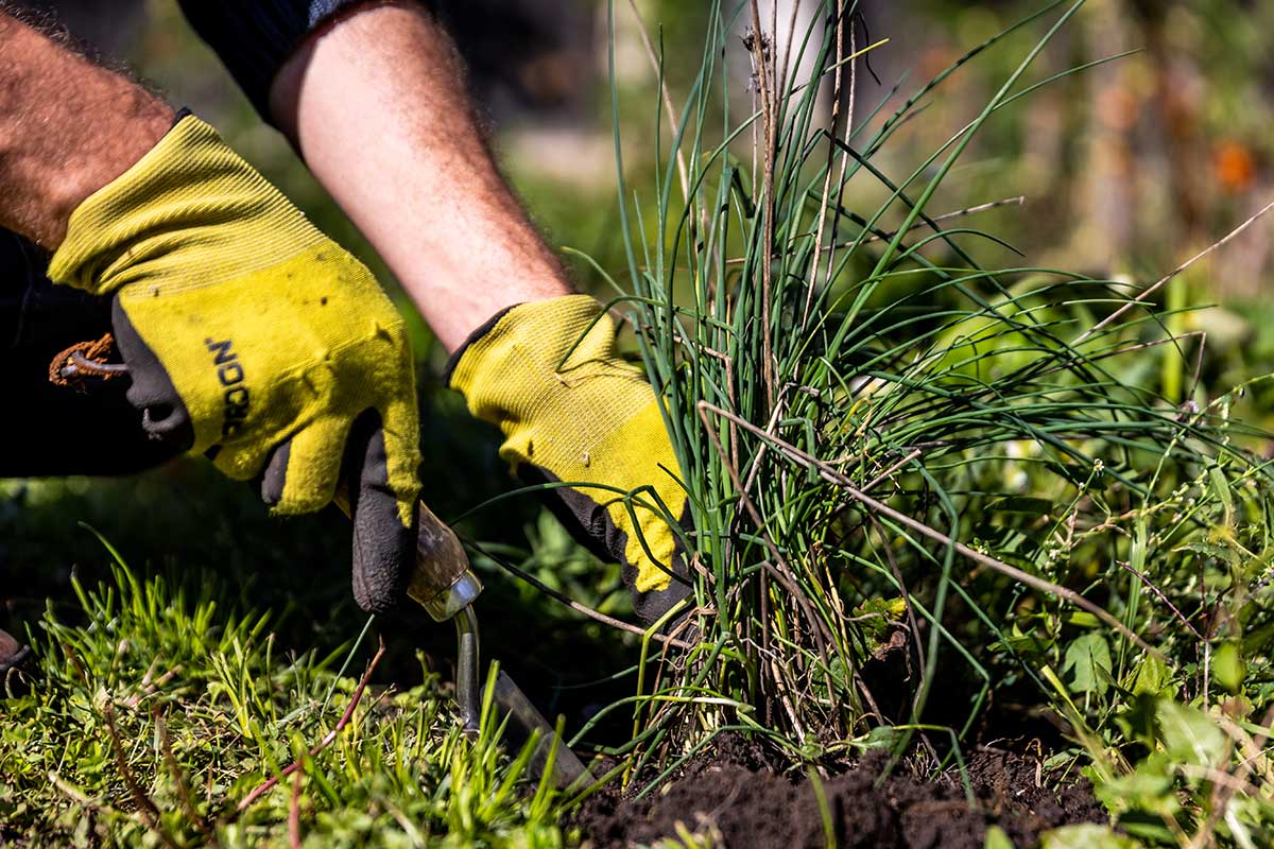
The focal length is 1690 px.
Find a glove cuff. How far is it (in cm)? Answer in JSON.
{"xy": [178, 217], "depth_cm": 65.7}
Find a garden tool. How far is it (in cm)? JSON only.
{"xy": [428, 589], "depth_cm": 67.8}
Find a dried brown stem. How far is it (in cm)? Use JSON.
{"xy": [932, 531], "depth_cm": 58.8}
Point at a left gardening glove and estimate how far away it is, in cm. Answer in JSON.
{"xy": [255, 340], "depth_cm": 64.9}
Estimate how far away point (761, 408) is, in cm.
67.6
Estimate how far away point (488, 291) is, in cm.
73.2
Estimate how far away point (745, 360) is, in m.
0.672
